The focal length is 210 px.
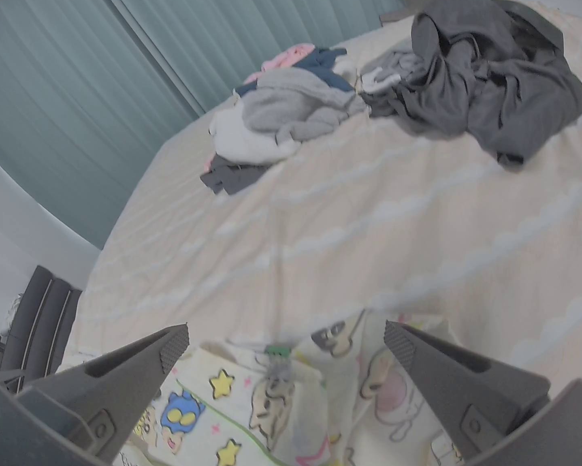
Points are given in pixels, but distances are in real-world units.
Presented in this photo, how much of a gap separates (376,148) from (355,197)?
0.279ft

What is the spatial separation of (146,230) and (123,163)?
127.9 cm

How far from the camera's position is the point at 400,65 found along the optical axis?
0.282 meters

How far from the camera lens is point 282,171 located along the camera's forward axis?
0.299 metres

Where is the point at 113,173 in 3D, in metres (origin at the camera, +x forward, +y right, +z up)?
(1.225, -1.327, 0.433)

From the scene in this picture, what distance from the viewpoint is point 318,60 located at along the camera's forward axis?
1.021ft

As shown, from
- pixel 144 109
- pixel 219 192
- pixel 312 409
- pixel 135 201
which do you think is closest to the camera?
pixel 312 409

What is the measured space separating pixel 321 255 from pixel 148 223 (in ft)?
1.443

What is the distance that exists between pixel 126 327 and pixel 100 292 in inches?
8.92

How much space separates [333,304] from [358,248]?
0.175 feet

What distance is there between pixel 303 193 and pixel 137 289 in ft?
1.031

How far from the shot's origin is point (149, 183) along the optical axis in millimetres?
673

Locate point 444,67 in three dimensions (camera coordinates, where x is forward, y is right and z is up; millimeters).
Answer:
(177, 191, 197)

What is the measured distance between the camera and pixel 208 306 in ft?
0.700

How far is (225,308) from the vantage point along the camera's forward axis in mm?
203

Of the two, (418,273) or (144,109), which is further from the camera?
(144,109)

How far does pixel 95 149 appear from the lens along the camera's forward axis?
3.451 ft

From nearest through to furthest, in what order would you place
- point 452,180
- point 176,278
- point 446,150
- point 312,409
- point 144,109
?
point 312,409 → point 452,180 → point 446,150 → point 176,278 → point 144,109

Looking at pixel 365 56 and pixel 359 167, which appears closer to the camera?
pixel 359 167

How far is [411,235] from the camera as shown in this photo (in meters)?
0.165

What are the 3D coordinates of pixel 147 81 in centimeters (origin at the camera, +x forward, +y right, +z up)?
(88.7, -83.6, 87.8)

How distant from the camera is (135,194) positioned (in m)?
0.706

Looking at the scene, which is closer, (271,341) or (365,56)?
(271,341)
